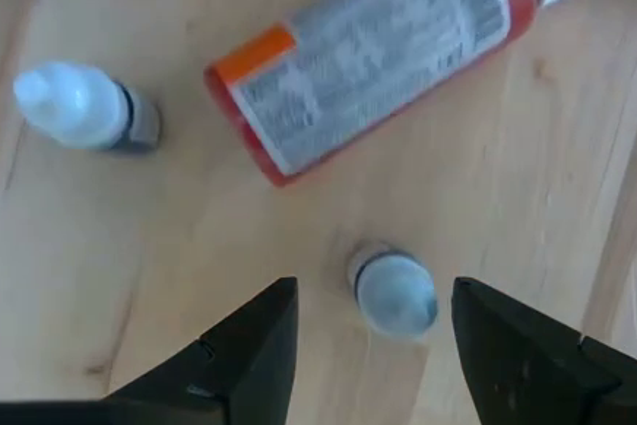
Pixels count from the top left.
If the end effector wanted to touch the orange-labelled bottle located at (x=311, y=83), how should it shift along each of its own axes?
left: 1.7 centimetres, up: 4.8 centimetres and forward: 1.0 centimetres
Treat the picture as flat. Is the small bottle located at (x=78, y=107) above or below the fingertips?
above
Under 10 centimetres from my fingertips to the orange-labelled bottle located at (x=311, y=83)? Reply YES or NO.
YES
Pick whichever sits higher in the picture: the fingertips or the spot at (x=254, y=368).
the fingertips
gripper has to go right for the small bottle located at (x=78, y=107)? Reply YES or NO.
NO
